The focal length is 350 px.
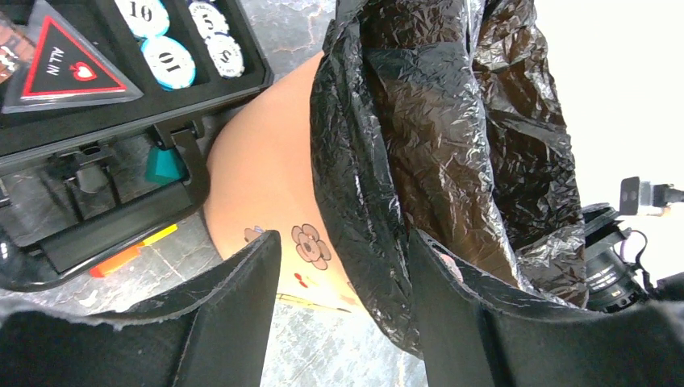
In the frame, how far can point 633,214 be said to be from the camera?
35.2 centimetres

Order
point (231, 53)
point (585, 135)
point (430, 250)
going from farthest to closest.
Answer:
point (585, 135) > point (231, 53) > point (430, 250)

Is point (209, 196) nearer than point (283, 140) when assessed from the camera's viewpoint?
No

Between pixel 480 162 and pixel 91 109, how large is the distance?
224 mm

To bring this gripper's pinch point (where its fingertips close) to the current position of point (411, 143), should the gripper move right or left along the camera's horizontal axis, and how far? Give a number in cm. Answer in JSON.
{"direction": "right", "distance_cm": 2.7}

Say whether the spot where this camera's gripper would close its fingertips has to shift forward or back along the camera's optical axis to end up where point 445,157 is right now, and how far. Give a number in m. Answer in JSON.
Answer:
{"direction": "back", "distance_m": 0.019}

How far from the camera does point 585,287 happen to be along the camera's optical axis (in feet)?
0.798

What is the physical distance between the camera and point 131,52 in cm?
23.1

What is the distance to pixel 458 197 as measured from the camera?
0.131 m

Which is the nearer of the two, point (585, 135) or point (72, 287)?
point (72, 287)

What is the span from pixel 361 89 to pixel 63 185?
21.9cm

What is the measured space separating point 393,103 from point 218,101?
0.599 feet

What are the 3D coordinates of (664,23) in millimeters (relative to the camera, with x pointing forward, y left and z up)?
(485, -443, 239)

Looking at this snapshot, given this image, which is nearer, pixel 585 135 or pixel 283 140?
pixel 283 140

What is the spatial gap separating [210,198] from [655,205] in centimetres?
41.9

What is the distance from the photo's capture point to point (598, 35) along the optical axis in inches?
20.72

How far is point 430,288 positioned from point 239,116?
8.90 inches

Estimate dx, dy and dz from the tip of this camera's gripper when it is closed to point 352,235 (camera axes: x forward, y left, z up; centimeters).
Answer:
(1.9, -0.4, -0.1)

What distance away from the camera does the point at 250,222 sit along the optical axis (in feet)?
0.773

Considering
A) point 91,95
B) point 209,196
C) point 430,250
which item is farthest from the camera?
point 209,196

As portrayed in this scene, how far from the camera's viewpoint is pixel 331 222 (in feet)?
0.571

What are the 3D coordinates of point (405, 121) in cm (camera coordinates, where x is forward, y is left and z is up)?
(13.7, -2.3, 2.9)

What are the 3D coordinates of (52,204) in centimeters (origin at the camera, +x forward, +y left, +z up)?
(22.6, 19.4, -0.7)

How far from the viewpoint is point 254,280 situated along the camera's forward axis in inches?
4.22

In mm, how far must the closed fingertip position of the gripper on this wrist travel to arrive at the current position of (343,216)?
19

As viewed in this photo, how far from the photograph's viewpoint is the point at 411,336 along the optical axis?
0.590 feet

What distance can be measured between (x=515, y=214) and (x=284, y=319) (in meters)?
0.241
